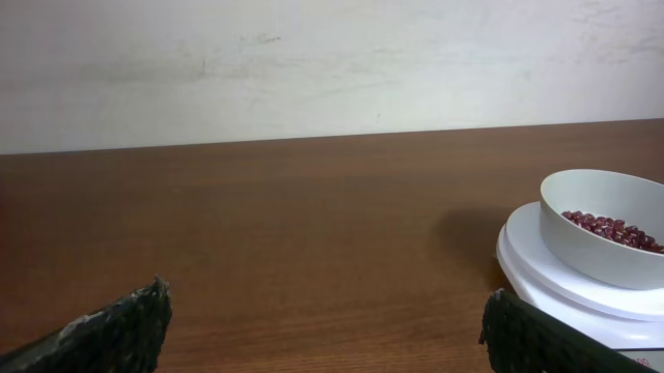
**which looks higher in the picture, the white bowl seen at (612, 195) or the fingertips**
In the picture, the white bowl seen at (612, 195) appears higher than the fingertips.

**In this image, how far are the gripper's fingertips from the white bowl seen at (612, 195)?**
It's 34.2 centimetres.

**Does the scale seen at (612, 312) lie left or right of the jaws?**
I'm going with right.

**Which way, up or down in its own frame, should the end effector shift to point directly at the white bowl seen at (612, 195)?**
You'd move down.

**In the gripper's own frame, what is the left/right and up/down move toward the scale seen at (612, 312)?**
The gripper should go 20.8 centimetres right and 12.0 centimetres down.

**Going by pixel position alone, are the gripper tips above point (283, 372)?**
Yes.

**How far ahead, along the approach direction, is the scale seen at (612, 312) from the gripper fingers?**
Something like 11.1 centimetres.

